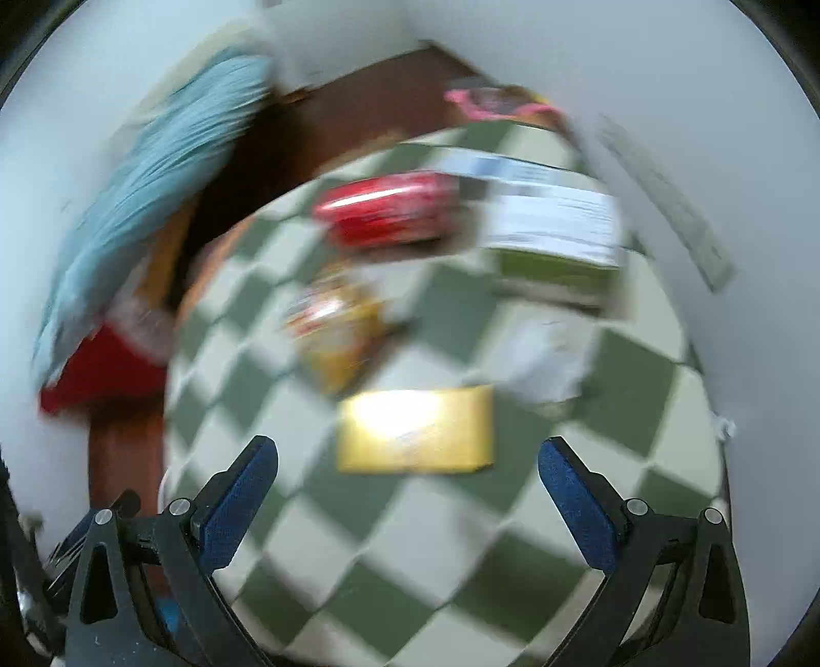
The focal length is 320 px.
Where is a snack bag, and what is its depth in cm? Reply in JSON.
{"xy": [338, 333], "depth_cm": 23.1}
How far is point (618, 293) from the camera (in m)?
0.21
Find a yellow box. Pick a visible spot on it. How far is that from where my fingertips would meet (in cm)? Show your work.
Where the fingertips would meet: pixel (411, 435), depth ≈ 12.9 cm
Yellow box: pixel (415, 430), depth ≈ 20.9 cm
Forward = object depth − fingertip depth = 20.9 − 12.9 = 8.0 cm
Right of the fingertips ≈ 0.4 cm
Down from the fingertips ≈ 1.9 cm
Total distance = √(forward² + right² + down²) = √(8.0² + 0.4² + 1.9²) = 8.2 cm
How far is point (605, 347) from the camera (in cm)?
19.8
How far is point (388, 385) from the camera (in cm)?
24.1
